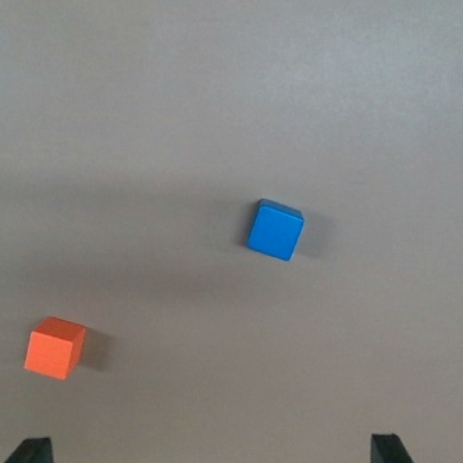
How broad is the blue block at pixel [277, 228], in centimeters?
about 4.9 cm
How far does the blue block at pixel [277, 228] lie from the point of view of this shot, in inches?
about 22.6 in
